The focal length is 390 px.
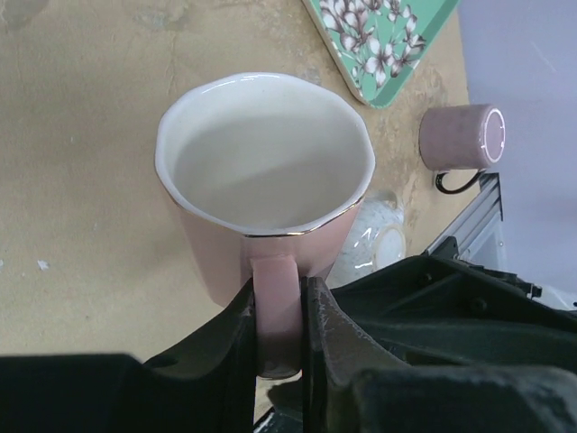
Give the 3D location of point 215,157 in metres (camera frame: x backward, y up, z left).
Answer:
(-0.172, 0.026, 0.031)

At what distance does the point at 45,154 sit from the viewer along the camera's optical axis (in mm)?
246

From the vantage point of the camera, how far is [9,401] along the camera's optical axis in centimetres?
3.2

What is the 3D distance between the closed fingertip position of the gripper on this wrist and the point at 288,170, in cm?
6.0

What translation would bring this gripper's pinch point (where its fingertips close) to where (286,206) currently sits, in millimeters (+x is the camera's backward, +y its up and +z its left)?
(-39, 31, 2)

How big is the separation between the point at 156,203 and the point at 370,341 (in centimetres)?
24.2

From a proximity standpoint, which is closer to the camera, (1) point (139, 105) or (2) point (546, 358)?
(2) point (546, 358)

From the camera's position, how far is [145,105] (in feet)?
0.928

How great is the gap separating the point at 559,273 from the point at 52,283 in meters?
0.802

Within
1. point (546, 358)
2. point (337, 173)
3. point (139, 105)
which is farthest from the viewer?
point (139, 105)

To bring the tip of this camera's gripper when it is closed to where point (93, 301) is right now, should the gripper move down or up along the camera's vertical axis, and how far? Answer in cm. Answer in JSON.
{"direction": "down", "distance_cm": 3.2}

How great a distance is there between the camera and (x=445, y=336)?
0.448ft

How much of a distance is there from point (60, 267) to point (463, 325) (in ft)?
0.791

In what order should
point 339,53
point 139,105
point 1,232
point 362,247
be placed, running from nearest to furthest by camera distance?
point 1,232 → point 139,105 → point 362,247 → point 339,53

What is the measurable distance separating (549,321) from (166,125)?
0.521 ft

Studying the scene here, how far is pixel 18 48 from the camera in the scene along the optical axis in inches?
9.17

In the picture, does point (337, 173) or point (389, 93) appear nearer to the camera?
point (337, 173)

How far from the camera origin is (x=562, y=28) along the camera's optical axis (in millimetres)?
527

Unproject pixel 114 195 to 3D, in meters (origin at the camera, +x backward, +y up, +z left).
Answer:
(-0.274, 0.015, 0.119)

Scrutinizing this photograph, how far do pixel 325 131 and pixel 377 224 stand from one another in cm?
18.4

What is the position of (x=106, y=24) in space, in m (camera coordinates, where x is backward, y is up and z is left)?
(-0.262, 0.126, 0.120)

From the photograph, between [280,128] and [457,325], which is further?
[280,128]

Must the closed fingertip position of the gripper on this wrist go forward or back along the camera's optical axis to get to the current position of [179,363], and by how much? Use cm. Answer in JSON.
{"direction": "back", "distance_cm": 7.4}

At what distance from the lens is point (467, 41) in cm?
62.2

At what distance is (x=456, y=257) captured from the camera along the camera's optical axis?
2.029 feet

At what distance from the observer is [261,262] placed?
0.131 m

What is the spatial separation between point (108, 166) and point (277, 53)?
0.182m
